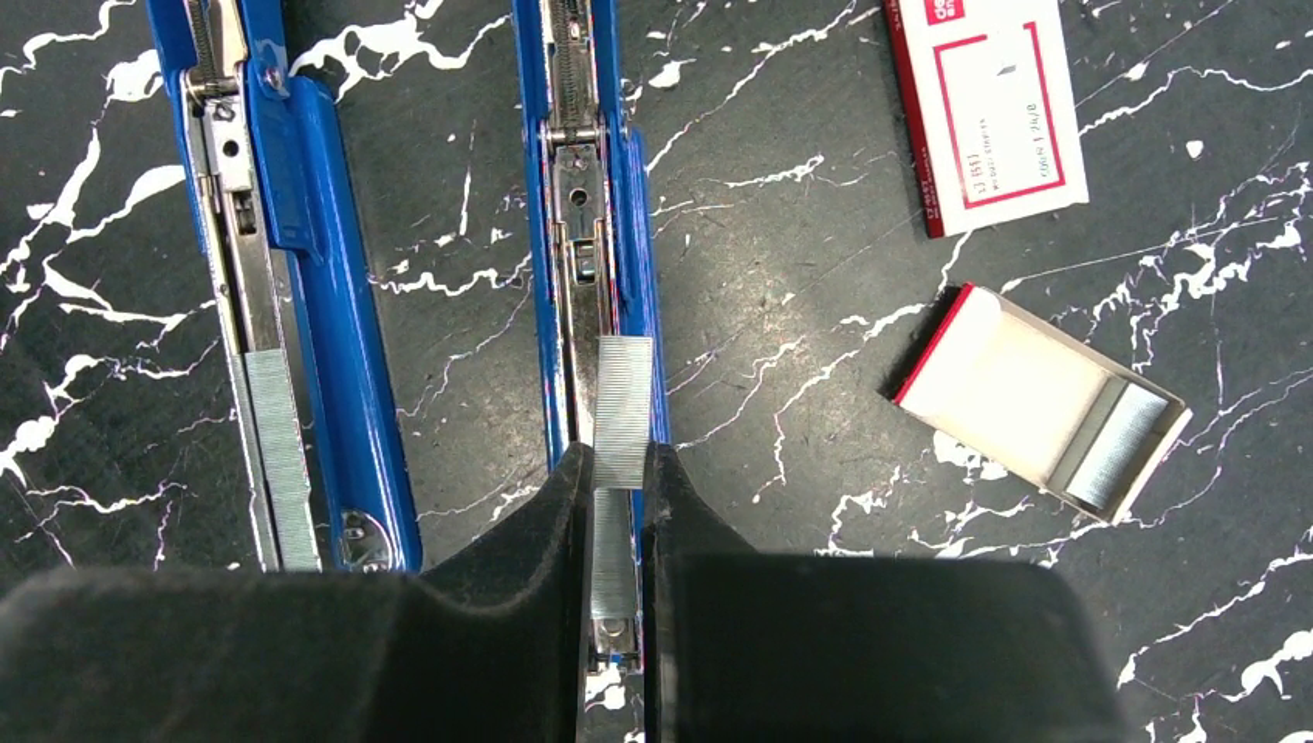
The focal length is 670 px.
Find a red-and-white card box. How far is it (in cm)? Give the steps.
Position in the image: (977, 47)
Edges: (909, 119), (1070, 90)
Size in the image = √((1070 − 909)² + (119 − 90)²) = 164 px
Physical size ≈ 4.1 cm
Depth = focal length × physical size ÷ size in the image = 670 × 4.1 ÷ 164 = 16.7 cm
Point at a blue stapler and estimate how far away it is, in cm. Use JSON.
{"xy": [253, 115], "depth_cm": 15.9}
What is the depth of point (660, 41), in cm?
18.2
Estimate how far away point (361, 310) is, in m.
0.187
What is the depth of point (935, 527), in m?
0.198
